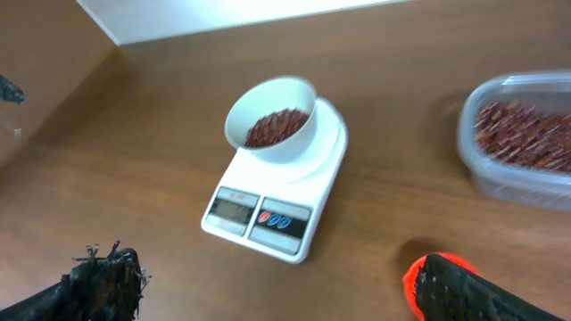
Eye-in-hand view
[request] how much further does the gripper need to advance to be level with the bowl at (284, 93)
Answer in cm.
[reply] 32.6 centimetres
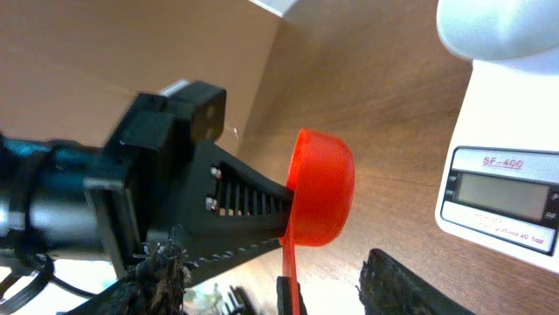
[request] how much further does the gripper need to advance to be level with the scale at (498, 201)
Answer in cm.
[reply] 7.9 centimetres
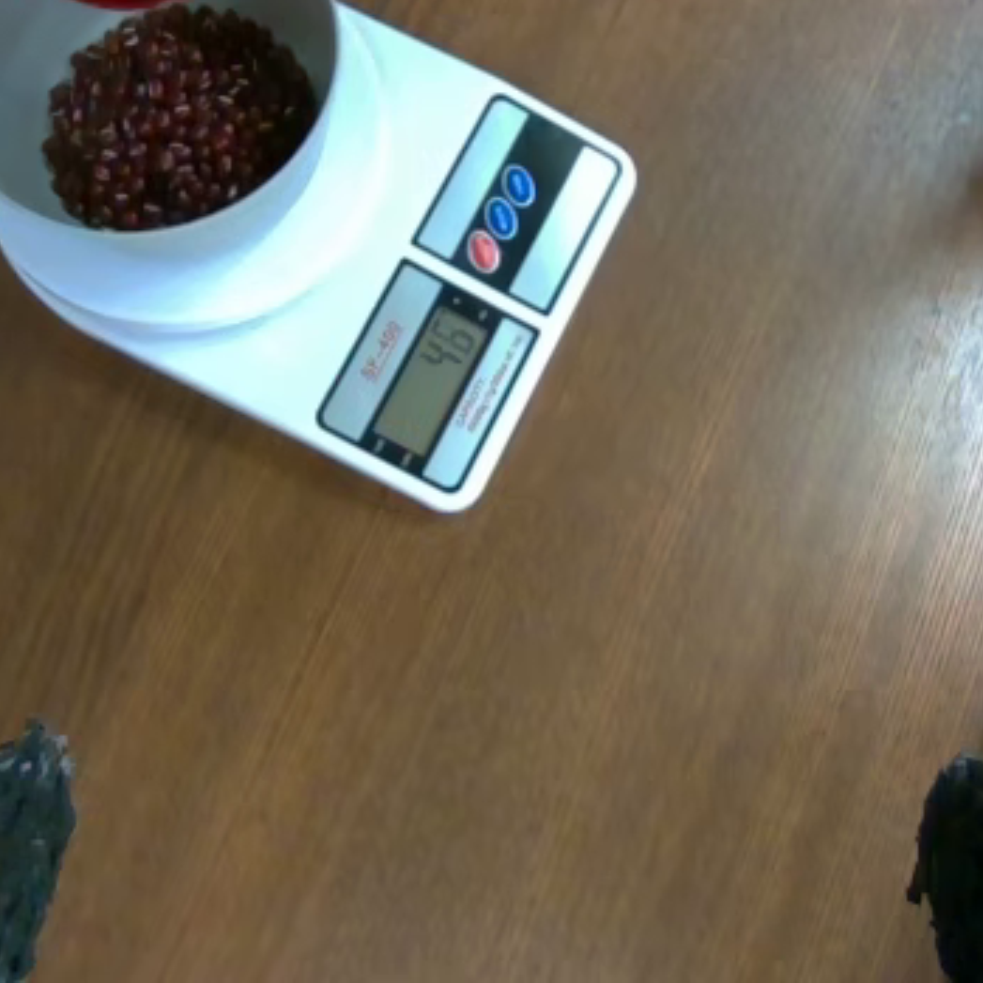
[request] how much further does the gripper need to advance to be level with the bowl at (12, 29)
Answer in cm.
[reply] 25.1 centimetres
